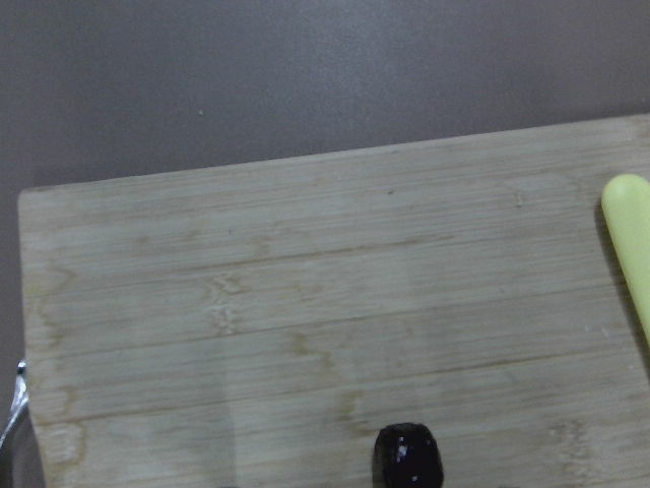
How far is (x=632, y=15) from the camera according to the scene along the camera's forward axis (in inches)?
8.09

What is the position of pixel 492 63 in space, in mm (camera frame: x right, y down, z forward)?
(71, -77, 201)

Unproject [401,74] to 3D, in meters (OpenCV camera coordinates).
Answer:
(0.032, -0.071, 0.200)

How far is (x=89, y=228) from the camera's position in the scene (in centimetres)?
17.7

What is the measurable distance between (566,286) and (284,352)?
0.107 metres

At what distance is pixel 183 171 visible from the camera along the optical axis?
0.593 ft

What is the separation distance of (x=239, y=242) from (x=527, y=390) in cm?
11.9

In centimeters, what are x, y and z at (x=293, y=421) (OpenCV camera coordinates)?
(-1.2, 6.4, 16.7)

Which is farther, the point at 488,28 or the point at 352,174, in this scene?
the point at 488,28

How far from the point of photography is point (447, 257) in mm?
176

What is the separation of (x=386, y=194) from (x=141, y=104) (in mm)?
110

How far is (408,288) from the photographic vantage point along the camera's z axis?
17.5cm

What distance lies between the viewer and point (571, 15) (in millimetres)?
205

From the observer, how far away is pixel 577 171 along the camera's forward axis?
0.182 m

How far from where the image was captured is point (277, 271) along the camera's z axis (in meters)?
0.175

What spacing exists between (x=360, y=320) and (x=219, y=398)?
5.7 cm

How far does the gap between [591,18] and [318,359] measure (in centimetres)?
18.7

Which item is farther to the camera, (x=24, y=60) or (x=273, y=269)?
(x=24, y=60)

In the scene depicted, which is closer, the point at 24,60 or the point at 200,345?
the point at 200,345

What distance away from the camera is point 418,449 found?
147 mm
